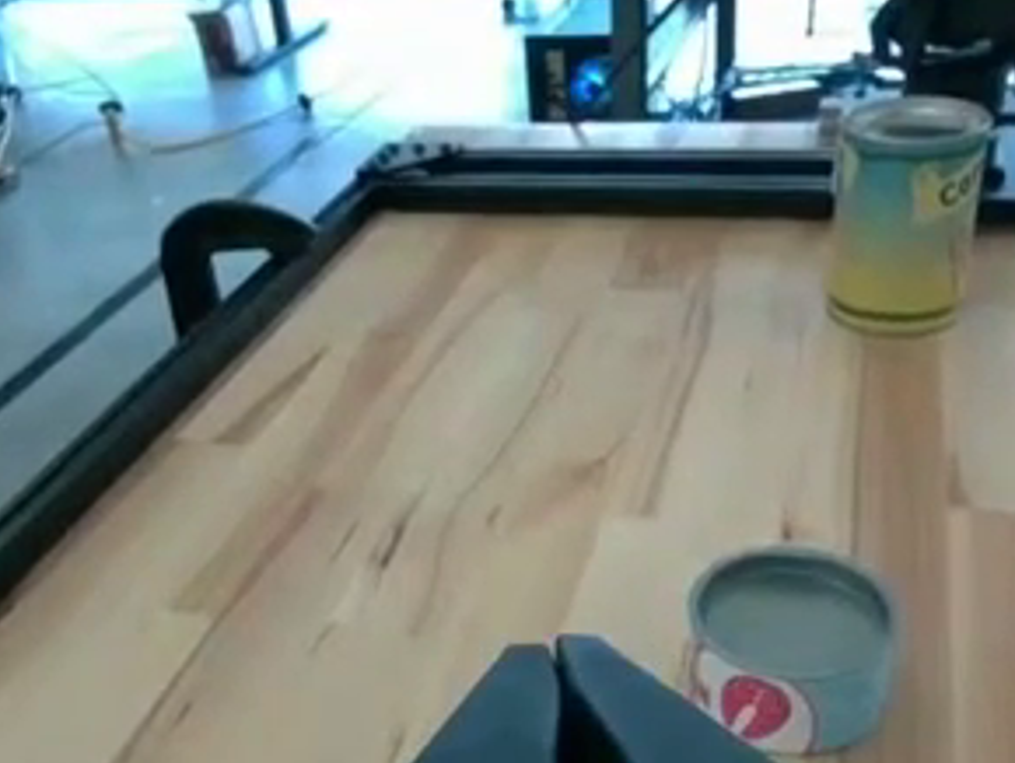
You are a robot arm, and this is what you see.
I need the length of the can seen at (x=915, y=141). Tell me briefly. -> It measures roughly 4.5 inches.
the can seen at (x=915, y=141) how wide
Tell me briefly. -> The can seen at (x=915, y=141): about 2.5 inches.
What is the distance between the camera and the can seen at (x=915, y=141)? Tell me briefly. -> Looks like 20.4 inches.
